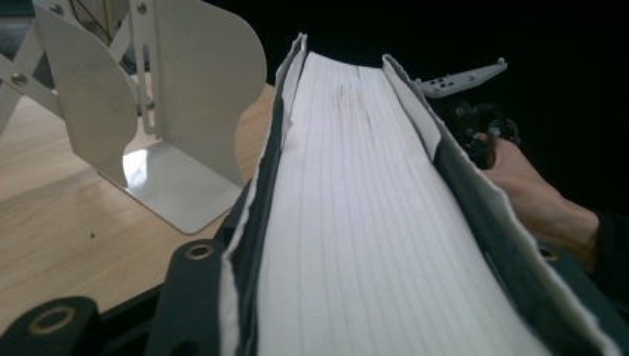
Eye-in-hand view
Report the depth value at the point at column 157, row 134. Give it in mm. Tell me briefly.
Maybe 380 mm.
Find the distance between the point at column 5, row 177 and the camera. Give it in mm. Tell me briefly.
293 mm.
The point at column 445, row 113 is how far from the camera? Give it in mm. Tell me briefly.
Estimated at 264 mm.
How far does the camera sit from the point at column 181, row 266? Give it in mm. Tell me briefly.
Depth: 65 mm.
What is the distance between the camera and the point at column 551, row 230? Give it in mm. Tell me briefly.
I'd say 273 mm.
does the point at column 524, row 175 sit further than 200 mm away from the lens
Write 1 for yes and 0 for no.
1
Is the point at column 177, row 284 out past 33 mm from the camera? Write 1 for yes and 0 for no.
1
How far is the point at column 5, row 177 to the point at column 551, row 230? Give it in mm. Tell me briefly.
I get 488 mm.
